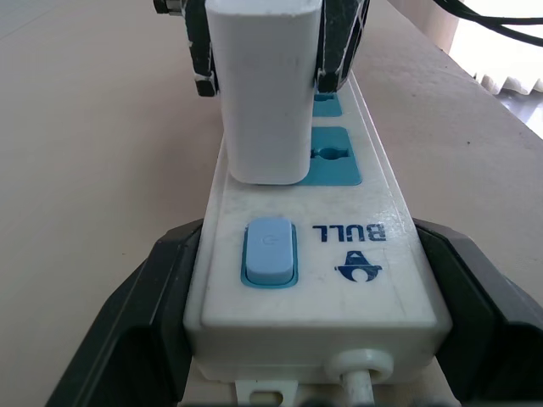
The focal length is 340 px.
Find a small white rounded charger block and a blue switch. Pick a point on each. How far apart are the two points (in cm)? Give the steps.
Small white rounded charger block: pixel (265, 40), depth ≈ 7.0 cm
Blue switch: pixel (270, 245), depth ≈ 8.2 cm
Offset across the image ≈ 4.5 cm
Depth offset = 8.2 − 7.0 = 1.2 cm
Distance = √(offset across the image² + depth offset²) = √(4.5² + 1.2²) = 4.7 cm
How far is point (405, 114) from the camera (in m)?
0.201
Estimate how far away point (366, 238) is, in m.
0.087
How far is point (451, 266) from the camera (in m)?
0.073
